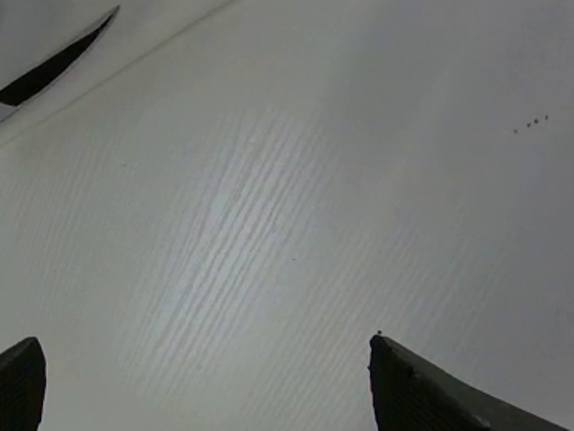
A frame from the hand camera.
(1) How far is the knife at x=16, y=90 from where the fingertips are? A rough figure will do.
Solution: 11 inches from the fingertips.
